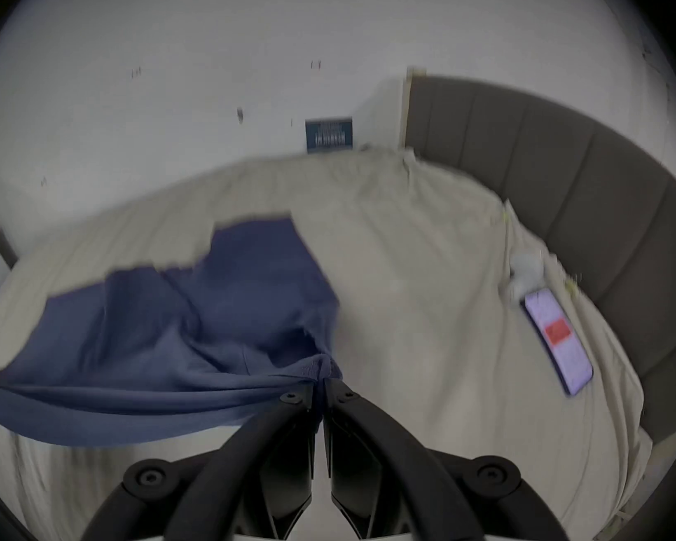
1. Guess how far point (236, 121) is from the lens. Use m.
0.635 m.
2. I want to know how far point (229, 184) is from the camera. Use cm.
56.8 cm.
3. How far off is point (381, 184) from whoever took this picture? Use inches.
20.8 in.
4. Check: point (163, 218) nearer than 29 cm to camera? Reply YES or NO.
NO.
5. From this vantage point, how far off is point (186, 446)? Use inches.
6.2 in.
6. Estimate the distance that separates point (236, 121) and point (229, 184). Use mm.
275 mm.
